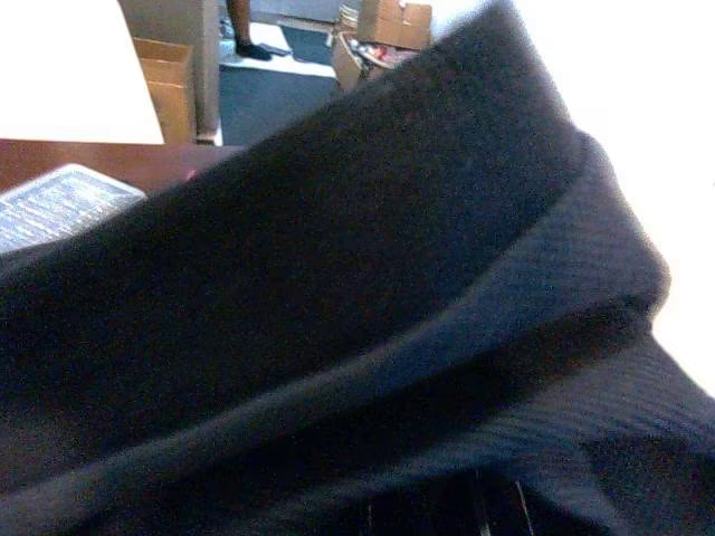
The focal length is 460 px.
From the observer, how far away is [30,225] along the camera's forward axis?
319 mm

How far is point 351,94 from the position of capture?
0.065 m

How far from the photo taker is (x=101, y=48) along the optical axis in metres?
0.792

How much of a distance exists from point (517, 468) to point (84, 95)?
95.1 cm

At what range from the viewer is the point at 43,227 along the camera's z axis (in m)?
0.319

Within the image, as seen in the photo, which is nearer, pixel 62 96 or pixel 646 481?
pixel 646 481

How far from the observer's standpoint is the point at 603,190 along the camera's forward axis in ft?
0.207

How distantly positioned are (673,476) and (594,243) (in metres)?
0.035

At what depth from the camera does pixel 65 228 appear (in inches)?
12.79

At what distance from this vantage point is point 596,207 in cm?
6.2

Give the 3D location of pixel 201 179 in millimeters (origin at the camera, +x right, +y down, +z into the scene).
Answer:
(-26, -14, 75)

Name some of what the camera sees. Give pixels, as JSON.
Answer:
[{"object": "black garment", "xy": [336, 290]}]

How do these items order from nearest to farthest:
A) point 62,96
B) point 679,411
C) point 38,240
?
point 679,411, point 38,240, point 62,96

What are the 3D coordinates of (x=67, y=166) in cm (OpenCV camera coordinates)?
(-28.6, -9.8, 44.2)

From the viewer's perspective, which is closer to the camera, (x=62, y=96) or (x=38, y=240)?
(x=38, y=240)

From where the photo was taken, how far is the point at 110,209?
35.2cm

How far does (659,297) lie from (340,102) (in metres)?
0.054

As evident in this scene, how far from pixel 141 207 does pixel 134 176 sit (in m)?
0.438
